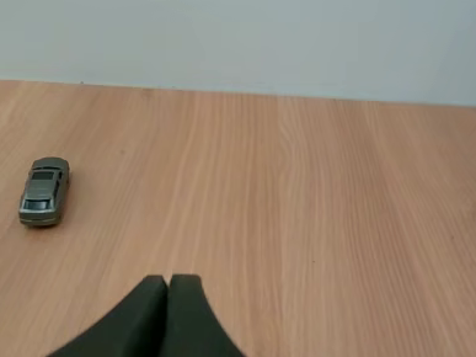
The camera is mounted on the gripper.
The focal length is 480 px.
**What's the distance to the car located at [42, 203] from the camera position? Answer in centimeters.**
Maybe 31.1 centimeters.

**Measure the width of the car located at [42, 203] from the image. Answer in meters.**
0.026 meters or so.

